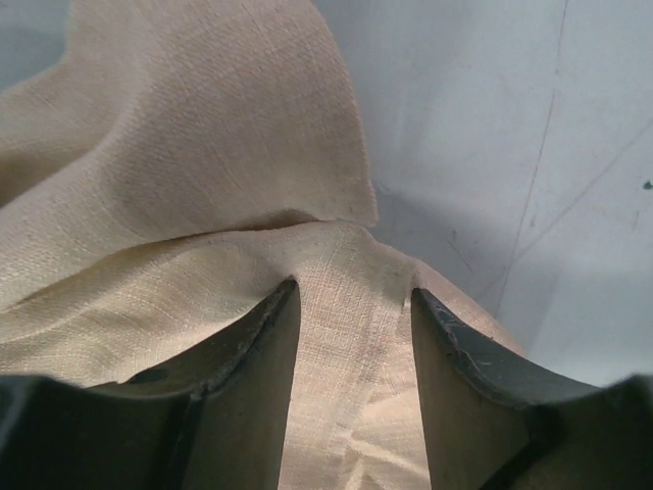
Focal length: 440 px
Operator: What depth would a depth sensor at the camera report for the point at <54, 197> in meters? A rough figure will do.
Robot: Approx. 0.10 meters.
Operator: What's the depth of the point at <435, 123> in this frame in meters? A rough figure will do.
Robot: Approx. 0.16 meters.
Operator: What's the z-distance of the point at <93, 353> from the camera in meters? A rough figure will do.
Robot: Approx. 0.16 meters.
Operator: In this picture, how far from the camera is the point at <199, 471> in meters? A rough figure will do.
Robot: Approx. 0.06 meters.
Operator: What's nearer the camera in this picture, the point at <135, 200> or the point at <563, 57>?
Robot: The point at <135, 200>.
